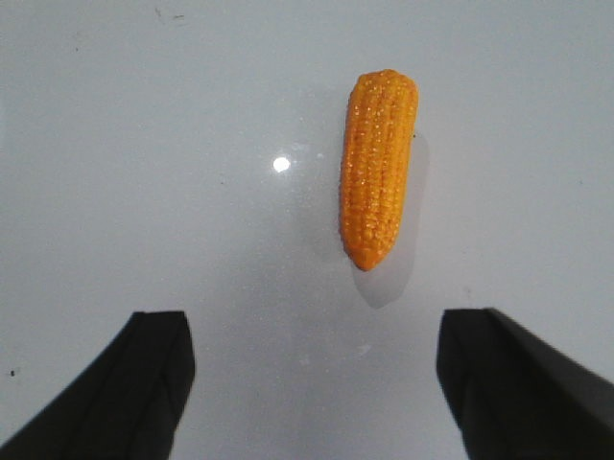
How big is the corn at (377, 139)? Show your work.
Real size ≈ 13.1 cm
Edge pixels: (359, 267), (388, 70)
Size in pixels = √((388 − 359)² + (267 − 70)²) = 199 px
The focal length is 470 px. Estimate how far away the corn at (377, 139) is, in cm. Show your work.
Depth = focal length × real size ÷ size in pixels = 470 × 13.1 ÷ 199 = 30.9 cm
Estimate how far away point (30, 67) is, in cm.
40.8
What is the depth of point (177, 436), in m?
0.27
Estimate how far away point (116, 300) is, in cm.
31.0
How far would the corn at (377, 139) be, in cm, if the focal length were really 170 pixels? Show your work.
Depth = focal length × real size ÷ size in pixels = 170 × 13.1 ÷ 199 = 11.2 cm
